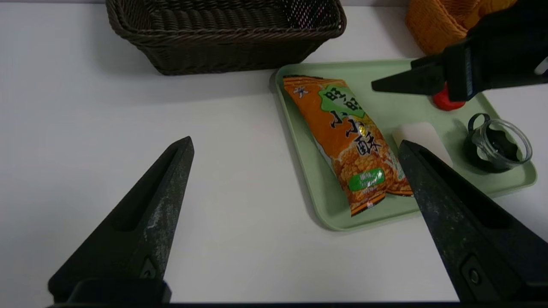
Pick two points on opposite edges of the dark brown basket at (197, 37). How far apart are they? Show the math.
Actual span ≈ 25.8 cm
Edges: (122, 37), (334, 37)
Apparent span = 334 − 122 = 212 px
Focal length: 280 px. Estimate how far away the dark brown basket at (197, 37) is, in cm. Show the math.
Distance from the camera = focal length × actual span / apparent span = 280 × 25.8 / 212 = 34.1 cm
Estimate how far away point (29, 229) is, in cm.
28.1
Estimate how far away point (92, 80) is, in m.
0.377
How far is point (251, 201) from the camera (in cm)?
33.6
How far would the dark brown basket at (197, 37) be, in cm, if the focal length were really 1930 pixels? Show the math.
Distance from the camera = focal length × actual span / apparent span = 1930 × 25.8 / 212 = 234.9 cm
